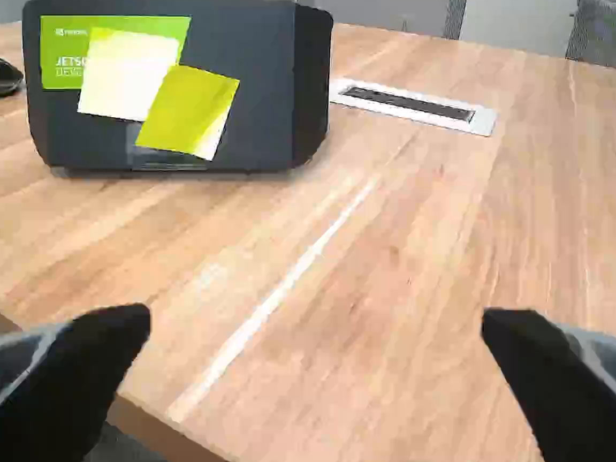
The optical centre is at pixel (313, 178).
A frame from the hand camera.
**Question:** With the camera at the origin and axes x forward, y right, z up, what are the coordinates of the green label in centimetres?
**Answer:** (43.6, -21.9, 12.1)

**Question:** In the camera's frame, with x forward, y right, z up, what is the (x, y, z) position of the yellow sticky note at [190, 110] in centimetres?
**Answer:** (45.1, -10.8, 5.4)

